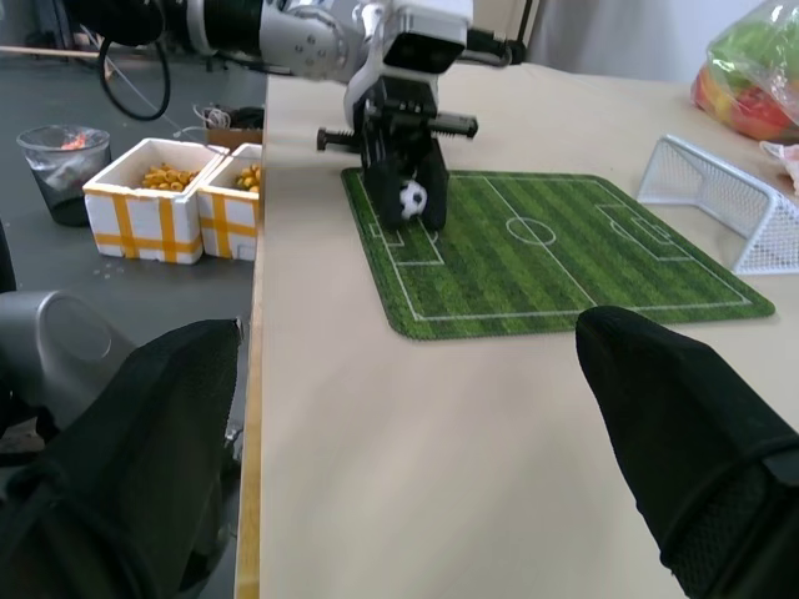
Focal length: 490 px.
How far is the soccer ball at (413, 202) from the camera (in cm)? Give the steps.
Actual size ≈ 2.3 cm
Edge pixels: (413, 180), (413, 216)
Size in pixels = 216 − 180 = 36 px
Depth = focal length × actual size / size in pixels = 490 × 2.3 / 36 = 31.3 cm
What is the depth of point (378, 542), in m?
0.150
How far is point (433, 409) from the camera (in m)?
0.197
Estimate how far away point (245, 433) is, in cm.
18.0
